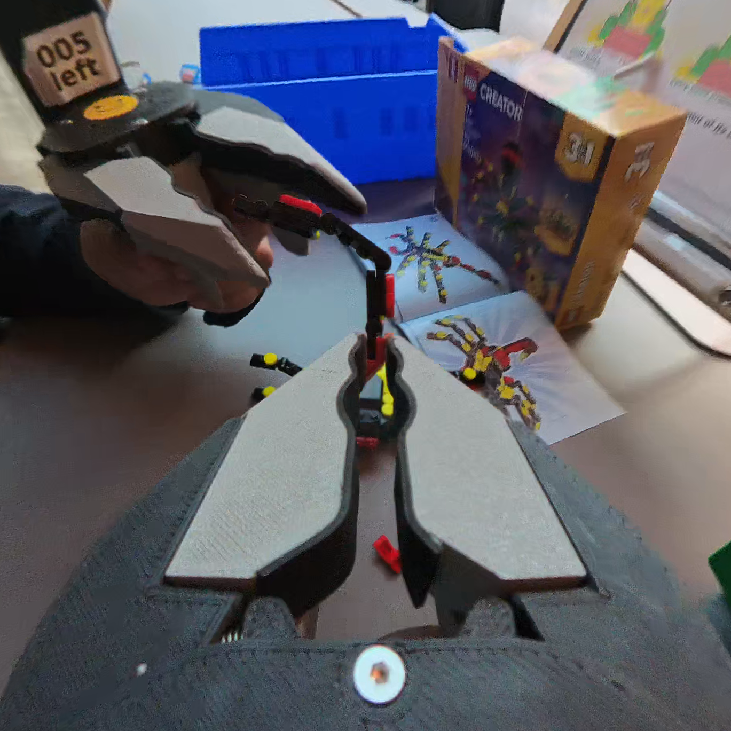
Find the distance between the spot at pixel (633, 202) and the spot at pixel (34, 714). [cm]
30.7
Give the depth of the spot at pixel (100, 242) relative to the camera. [cm]
24.0
Does the camera see the spot at pixel (115, 426) from a shorter distance than the spot at pixel (402, 154)?
yes
